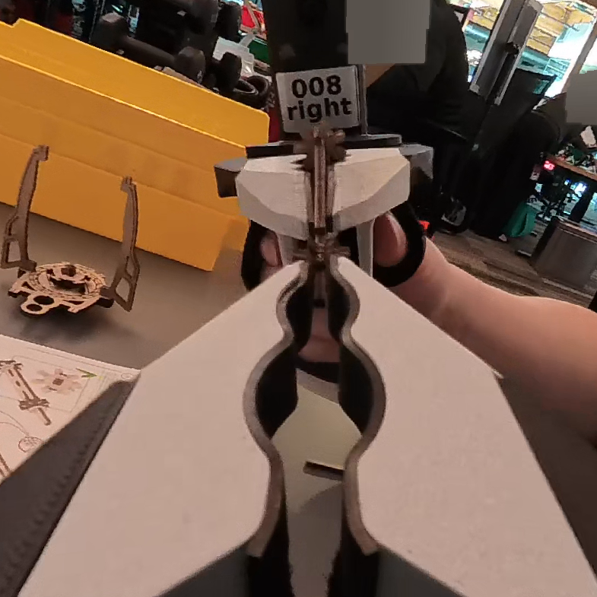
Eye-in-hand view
how much deeper in the frame is the surface at (159,93) than the surface at (22,557)
Answer in meters. Answer: 0.541
how much deeper in the frame is the surface at (87,430) than the surface at (487,584)
Answer in meters. Answer: 0.023
how much deeper in the frame is the surface at (95,12) than the surface at (65,256)
Answer in meters. Answer: 4.646
